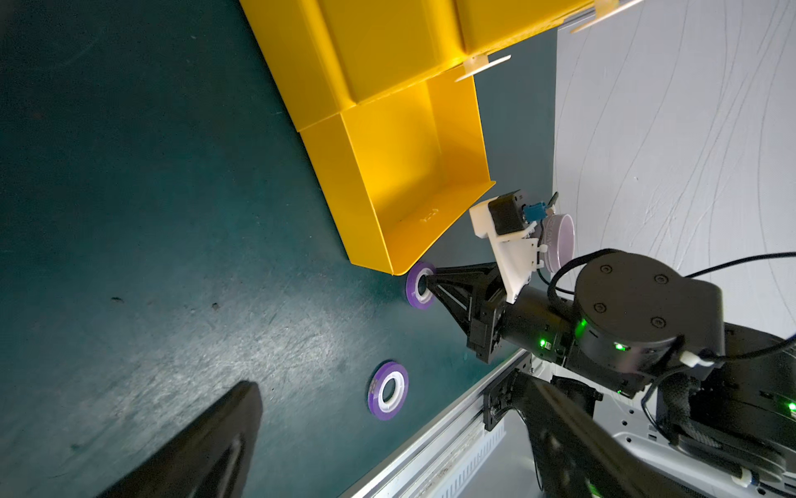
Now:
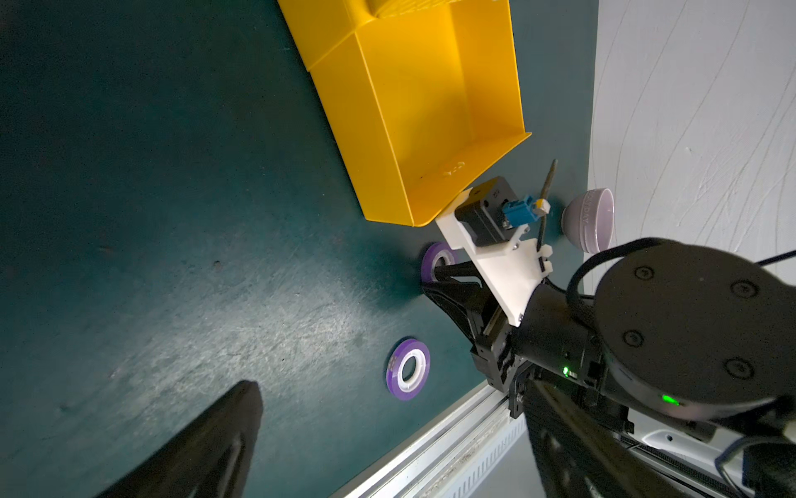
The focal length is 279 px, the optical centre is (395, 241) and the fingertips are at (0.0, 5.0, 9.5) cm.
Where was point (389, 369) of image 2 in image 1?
[370, 392]
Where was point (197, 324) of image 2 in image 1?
[195, 362]
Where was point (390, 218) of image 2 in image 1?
[371, 265]
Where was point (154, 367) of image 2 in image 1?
[156, 404]
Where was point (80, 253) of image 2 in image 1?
[95, 305]
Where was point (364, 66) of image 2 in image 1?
[347, 138]
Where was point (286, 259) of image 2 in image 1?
[277, 296]
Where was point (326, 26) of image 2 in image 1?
[316, 102]
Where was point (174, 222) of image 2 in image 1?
[177, 271]
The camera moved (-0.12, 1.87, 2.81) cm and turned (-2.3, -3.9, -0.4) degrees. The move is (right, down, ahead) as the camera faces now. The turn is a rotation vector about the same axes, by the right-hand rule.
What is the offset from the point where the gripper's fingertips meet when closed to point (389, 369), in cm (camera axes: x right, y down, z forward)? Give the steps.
In image 1: (370, 392)
Lens distortion: small
Without the rotation = (370, 392) rotated by (2.3, 3.9, 0.4) degrees = (388, 377)
Shift in y = 377 - 369 = 8 px, too small to triangulate
Estimated depth ≈ 26.0 cm
Right of the camera ≈ -0.6 cm
Down from the camera ≈ 11.2 cm
From the fingertips = (right, down, depth) - fingertips = (-0.6, 11.2, 26.0) - (0.0, 5.0, 9.5) = (-0.6, 6.2, 16.5) cm
Is that point where the fingertips would close? no
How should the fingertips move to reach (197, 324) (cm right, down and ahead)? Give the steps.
In image 1: (195, 362)
Lens distortion: small
Without the rotation = (195, 362) rotated by (2.3, 3.9, 0.4) degrees = (225, 343)
Shift in x = 225 - 197 = 28 px
Pixels from centre = 225 - 395 = -170 px
Depth = (focal length * move right - pixels from centre * move ahead) / shift = (279 * (-0.12) - (-170) * 2.81) / 28 = (-33.48 - (-477.7)) / 28 = 444.22 / 28 = 15.9 cm
Right of the camera ≈ -11.4 cm
Down from the camera ≈ 4.5 cm
From the fingertips = (right, down, depth) - fingertips = (-11.4, 4.5, 15.9) - (0.0, 5.0, 9.5) = (-11.4, -0.5, 6.4) cm
Is that point where the fingertips would close? no
